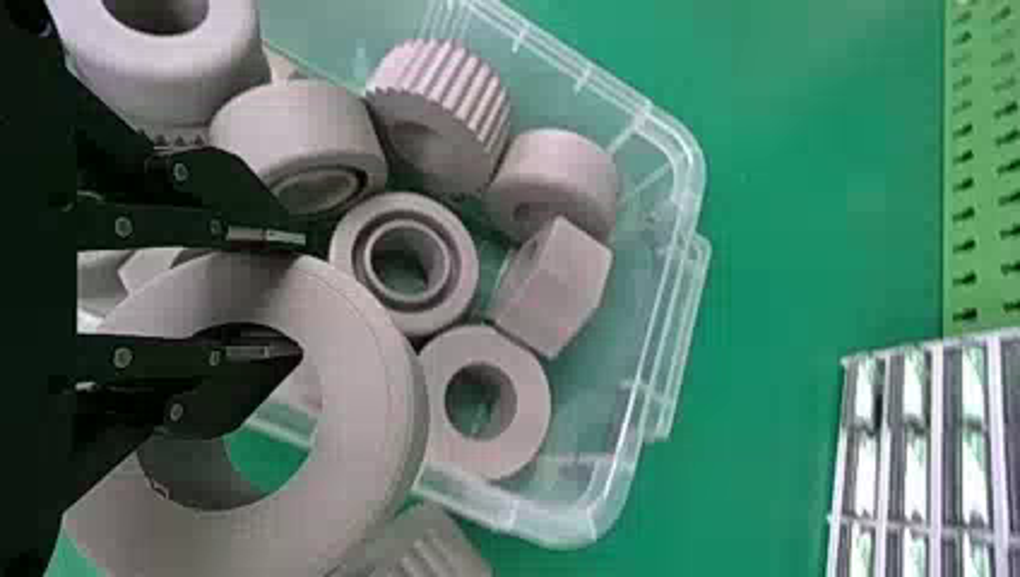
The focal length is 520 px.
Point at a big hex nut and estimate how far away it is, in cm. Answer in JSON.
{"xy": [547, 299], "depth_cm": 34.3}
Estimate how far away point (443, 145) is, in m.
0.36
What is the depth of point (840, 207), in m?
0.62
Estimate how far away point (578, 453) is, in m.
0.30
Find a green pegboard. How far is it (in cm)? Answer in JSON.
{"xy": [968, 179], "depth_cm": 68.3}
